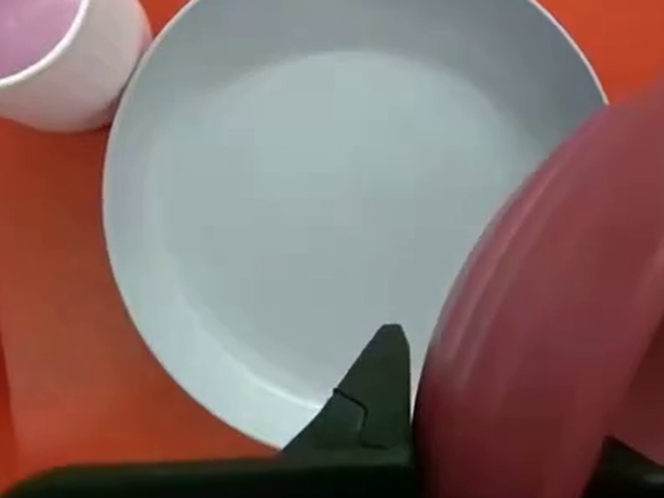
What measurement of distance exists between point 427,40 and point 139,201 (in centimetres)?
16.7

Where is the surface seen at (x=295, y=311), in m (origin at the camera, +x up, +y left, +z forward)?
(-0.033, 0.019, 0.291)

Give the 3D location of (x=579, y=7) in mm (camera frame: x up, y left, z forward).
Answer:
(139, -142, 299)

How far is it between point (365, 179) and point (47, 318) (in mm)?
179

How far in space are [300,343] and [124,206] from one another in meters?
0.109

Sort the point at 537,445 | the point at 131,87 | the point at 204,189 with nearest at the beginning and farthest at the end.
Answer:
the point at 537,445 → the point at 131,87 → the point at 204,189

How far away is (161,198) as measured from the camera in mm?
278

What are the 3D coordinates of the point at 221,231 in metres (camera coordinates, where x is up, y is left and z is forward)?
(0.009, 0.056, 0.289)

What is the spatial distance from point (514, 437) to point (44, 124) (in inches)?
10.52

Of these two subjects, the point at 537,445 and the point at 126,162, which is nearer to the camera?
the point at 537,445

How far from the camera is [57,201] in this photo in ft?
0.964

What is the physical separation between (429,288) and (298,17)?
6.12 inches

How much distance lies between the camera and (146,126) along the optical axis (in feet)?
0.869

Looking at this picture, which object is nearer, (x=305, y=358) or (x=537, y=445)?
(x=537, y=445)

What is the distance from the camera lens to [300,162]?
292 mm

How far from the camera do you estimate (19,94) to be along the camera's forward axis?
0.214m

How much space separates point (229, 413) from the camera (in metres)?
0.262

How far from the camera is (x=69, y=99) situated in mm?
234

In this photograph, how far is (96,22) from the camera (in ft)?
0.685

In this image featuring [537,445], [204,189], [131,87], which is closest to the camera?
[537,445]

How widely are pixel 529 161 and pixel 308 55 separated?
131mm

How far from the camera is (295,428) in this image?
26.9cm
